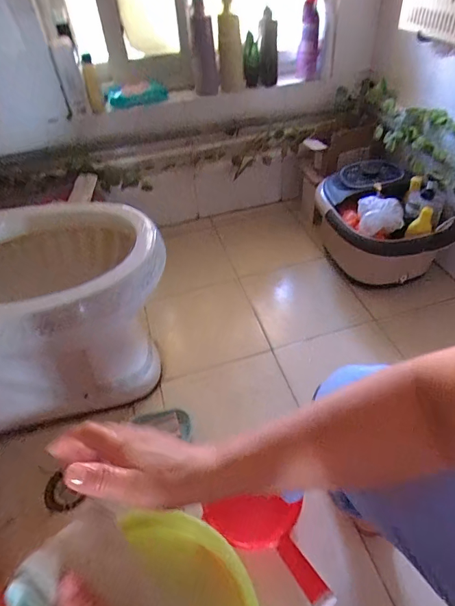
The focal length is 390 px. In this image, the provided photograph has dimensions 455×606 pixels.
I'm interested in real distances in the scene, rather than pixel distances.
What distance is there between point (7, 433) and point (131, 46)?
116.0cm

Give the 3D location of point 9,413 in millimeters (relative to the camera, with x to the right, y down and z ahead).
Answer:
(-477, 244, 872)

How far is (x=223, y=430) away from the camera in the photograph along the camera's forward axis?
0.907 meters

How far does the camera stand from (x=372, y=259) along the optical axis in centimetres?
104.4

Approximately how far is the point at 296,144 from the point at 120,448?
47.76 inches

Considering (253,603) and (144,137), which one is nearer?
(253,603)

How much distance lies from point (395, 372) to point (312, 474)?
0.357ft

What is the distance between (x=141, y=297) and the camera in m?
0.725

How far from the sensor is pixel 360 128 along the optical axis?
3.861ft

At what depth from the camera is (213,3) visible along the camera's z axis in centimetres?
116.5

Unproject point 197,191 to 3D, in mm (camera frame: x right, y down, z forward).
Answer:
(-110, -412, 1448)

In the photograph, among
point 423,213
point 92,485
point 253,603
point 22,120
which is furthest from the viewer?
point 22,120

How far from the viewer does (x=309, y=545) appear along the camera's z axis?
667mm

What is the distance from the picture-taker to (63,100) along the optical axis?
110.7cm

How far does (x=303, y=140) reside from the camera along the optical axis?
1.270m

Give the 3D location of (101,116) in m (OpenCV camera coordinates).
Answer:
(-0.378, -0.563, 1.186)

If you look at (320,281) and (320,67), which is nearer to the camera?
(320,281)

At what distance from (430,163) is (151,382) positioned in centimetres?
90.2

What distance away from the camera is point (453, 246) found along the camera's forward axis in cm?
100.5

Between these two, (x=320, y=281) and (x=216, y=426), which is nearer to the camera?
(x=216, y=426)

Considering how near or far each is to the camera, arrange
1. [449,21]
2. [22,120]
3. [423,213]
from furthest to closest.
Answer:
[22,120], [423,213], [449,21]

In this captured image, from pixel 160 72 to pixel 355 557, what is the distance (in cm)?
131.1

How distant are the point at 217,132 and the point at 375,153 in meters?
0.475
